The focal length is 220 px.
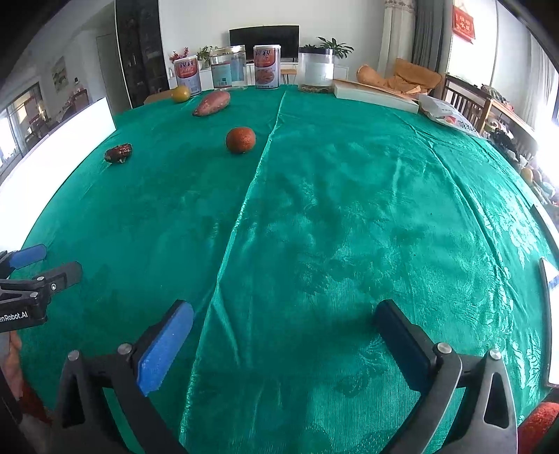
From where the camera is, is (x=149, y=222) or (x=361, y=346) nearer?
(x=361, y=346)

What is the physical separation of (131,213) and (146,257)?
0.185 feet

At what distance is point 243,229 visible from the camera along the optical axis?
136mm

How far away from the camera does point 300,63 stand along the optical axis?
33.9 centimetres

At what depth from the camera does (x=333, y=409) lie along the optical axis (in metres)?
0.071

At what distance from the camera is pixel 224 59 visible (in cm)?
33.9

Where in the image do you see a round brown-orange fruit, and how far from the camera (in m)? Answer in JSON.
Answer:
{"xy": [240, 140], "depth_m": 0.185}

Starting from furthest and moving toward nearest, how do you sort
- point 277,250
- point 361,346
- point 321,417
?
point 277,250 > point 361,346 > point 321,417

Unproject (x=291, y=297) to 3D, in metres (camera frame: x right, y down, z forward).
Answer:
(0.005, 0.030, 0.108)

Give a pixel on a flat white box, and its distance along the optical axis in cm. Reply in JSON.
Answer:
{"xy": [376, 94], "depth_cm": 33.8}

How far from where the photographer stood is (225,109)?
0.300 meters

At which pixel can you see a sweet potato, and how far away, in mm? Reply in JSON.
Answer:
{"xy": [212, 102], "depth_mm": 275}

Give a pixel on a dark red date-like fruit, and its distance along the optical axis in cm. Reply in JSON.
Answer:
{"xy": [119, 153], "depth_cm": 19.9}

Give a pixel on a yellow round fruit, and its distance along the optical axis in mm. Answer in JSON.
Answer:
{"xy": [181, 93], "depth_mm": 360}

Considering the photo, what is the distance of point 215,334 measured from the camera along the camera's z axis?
0.310 ft

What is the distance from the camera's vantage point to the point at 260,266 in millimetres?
119

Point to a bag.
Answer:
[451, 115]

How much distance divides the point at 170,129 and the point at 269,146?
0.588ft

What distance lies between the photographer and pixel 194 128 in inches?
9.93

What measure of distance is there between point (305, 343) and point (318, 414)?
0.119 ft

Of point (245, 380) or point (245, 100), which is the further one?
point (245, 100)

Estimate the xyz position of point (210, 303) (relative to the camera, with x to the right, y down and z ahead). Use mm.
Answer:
(-37, 34, 105)

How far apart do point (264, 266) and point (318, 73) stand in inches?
16.59
